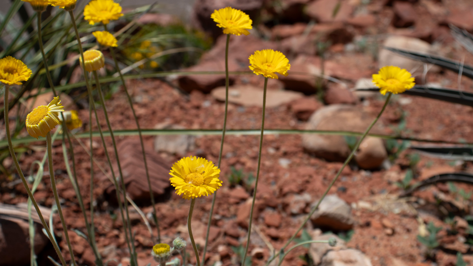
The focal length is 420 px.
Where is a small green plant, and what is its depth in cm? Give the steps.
Location: (430, 238)
Edge pixels: (427, 254), (432, 222)
Size in pixels = √((432 − 427)² + (254 − 222)²) = 32 px
Actual size ≈ 4.8 cm
Depth = focal length × actual size / size in pixels = 420 × 4.8 / 32 = 63.0 cm
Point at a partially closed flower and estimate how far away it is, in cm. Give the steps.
Location: (43, 118)
Edge pixels: (29, 134), (60, 101)
Size in pixels = √((60 − 29)² + (134 − 101)²) = 45 px
Actual size ≈ 3.4 cm
Depth = focal length × actual size / size in pixels = 420 × 3.4 / 45 = 31.7 cm
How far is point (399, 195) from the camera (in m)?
0.753
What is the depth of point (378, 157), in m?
0.816
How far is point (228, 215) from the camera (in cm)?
70.5
